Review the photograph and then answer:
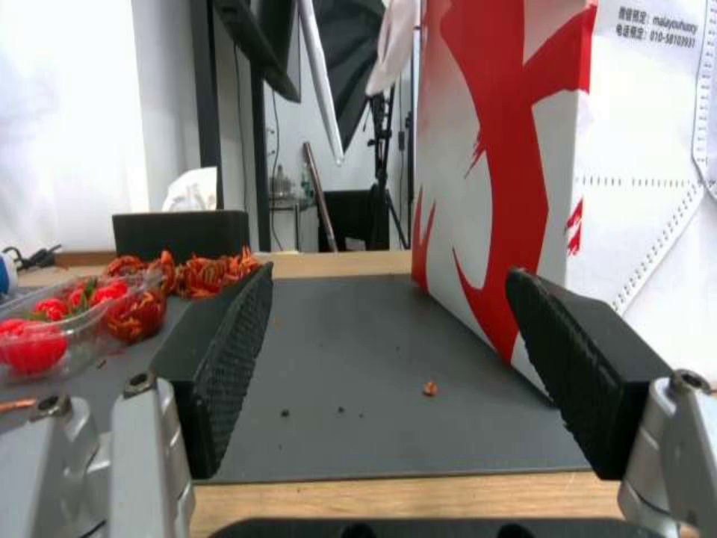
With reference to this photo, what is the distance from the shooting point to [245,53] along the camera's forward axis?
41.18 inches

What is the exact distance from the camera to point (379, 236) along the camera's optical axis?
2401mm

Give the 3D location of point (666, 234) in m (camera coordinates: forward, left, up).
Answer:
(0.201, -0.172, 0.015)

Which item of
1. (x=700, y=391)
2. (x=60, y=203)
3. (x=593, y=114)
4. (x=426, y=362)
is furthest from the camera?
(x=60, y=203)

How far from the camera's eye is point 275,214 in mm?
1837

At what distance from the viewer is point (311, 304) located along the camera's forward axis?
16.26 inches

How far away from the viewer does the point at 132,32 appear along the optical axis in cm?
74.1

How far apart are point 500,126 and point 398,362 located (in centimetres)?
14.2

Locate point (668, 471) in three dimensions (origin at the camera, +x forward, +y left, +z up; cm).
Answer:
(7.8, -6.7, -3.3)

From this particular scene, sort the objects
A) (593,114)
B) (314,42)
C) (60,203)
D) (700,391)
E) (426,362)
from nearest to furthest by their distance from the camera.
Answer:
(700,391)
(593,114)
(426,362)
(60,203)
(314,42)

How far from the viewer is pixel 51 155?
0.755 m

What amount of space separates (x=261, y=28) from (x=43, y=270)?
0.641 metres

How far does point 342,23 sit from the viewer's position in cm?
127.5

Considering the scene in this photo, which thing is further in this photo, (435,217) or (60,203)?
(60,203)

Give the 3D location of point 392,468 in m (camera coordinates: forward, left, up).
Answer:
(0.159, -0.014, -0.066)

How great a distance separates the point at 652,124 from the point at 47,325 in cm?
39.3

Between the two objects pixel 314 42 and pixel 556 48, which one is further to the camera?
pixel 314 42

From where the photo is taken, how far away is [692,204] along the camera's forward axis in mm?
202

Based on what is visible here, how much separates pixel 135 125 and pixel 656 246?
2.875ft

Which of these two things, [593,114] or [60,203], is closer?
[593,114]

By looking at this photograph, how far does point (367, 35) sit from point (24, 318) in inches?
50.27

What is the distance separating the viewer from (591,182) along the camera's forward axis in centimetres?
19.1

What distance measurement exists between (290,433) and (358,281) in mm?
321
